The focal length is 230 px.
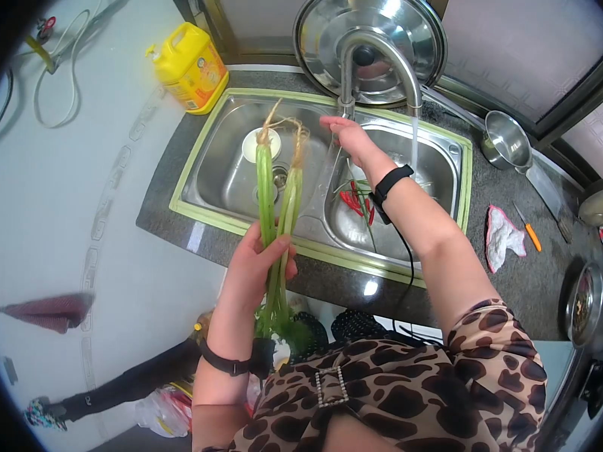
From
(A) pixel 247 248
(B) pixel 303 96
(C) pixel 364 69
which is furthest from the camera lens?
(B) pixel 303 96

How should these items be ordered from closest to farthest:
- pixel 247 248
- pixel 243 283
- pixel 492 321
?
pixel 492 321 < pixel 243 283 < pixel 247 248

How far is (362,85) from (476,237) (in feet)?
1.68

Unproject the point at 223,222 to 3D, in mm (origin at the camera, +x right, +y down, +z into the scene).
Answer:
(-196, -10, 559)

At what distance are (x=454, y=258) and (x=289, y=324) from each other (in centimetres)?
29.7

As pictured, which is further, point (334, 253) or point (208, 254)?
point (208, 254)

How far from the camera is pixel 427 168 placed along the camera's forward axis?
600 mm

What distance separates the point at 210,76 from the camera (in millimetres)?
542

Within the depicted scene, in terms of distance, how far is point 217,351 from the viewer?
10.63 inches

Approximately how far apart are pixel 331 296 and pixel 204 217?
0.37 metres

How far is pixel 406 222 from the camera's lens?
1.057 ft

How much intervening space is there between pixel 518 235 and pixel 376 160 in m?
0.46

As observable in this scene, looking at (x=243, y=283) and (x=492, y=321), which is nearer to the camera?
(x=492, y=321)

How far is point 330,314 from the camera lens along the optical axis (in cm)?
113.8

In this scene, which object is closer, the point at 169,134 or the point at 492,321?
the point at 492,321

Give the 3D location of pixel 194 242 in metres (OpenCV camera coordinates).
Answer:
(-0.279, 0.040, 0.556)

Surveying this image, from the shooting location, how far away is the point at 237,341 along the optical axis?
278 millimetres

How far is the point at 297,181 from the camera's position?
0.975 feet

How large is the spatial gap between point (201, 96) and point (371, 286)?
26.73 inches

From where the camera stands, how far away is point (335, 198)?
63.4cm

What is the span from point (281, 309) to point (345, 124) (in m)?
0.36

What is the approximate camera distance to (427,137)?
1.655 ft

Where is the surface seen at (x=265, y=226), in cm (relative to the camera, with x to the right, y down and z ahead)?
(-4.8, 0.0, 30.4)
